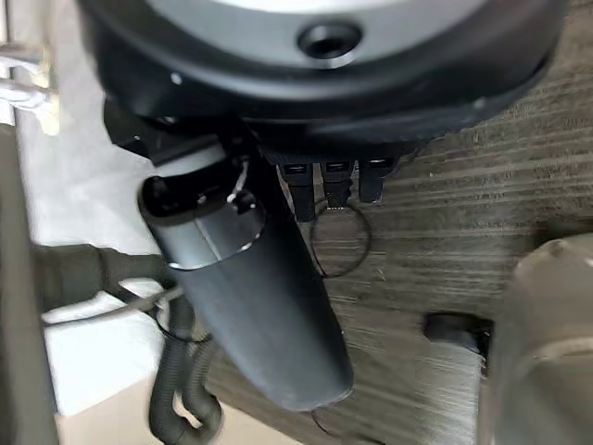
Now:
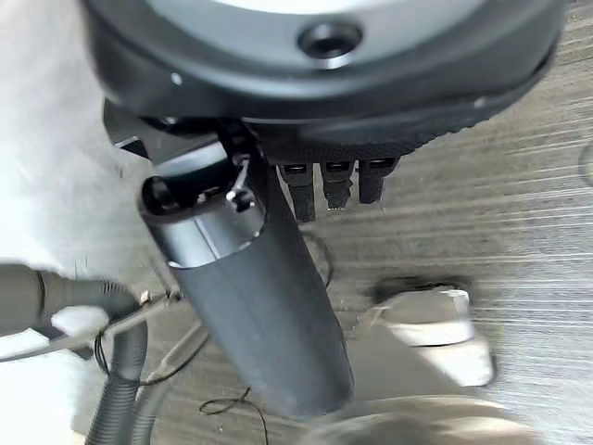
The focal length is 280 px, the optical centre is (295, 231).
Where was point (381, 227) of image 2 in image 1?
[436, 183]
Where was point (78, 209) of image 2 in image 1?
hidden
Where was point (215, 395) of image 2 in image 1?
hidden
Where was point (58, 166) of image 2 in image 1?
hidden
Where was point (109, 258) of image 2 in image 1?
hidden
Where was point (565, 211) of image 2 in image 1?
out of view
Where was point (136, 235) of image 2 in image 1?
hidden
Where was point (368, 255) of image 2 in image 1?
[419, 212]
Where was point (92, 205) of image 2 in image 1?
hidden
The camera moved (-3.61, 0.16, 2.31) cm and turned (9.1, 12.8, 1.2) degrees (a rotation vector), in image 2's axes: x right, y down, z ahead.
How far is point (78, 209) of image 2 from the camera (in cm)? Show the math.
Same point in image 1: hidden, so can't triangulate
Depth by eye: about 104.6 cm
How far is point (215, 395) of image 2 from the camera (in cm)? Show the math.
Same point in image 1: hidden, so can't triangulate
Depth by eye: about 80.7 cm
